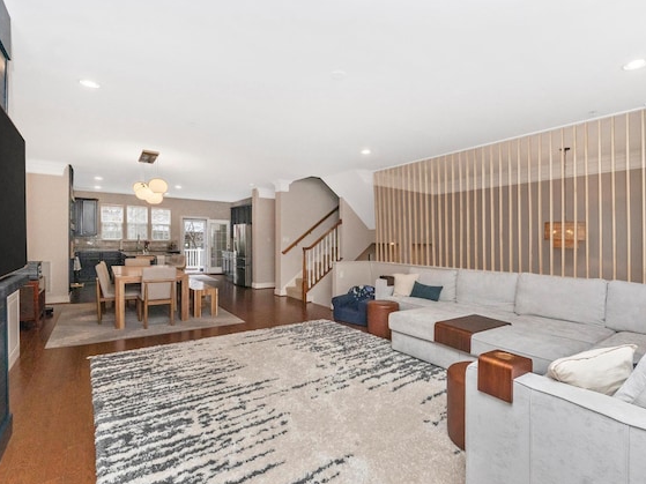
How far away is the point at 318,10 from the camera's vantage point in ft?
6.78

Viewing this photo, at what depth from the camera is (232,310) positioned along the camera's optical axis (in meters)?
6.20

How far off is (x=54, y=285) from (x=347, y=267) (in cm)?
545

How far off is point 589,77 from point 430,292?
2811mm

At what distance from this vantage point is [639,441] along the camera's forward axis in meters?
1.03

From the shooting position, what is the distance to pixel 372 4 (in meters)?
1.99

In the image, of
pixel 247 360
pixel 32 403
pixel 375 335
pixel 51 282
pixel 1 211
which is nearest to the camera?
pixel 1 211

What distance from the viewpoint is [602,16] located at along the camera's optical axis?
6.64 ft

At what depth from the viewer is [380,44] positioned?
2404 mm

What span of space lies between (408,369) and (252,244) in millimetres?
6355

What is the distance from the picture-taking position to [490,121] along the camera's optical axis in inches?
154

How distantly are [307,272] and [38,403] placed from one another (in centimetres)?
507

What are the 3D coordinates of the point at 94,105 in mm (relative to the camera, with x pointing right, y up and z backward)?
(-2261, 1350, -3632)

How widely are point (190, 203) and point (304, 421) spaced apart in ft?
35.2

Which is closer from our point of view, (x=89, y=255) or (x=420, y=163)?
(x=420, y=163)

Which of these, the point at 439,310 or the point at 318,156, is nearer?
the point at 439,310

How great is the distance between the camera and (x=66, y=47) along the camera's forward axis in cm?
255

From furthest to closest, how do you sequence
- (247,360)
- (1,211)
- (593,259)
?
(593,259)
(247,360)
(1,211)

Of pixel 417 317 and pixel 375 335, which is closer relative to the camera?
pixel 417 317

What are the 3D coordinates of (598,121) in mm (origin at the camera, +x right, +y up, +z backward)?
(3019, 1314, -3750)

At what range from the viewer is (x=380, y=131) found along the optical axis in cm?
432

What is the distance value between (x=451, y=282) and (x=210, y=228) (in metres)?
9.65

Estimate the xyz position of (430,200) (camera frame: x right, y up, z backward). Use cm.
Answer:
(185, 71, -598)
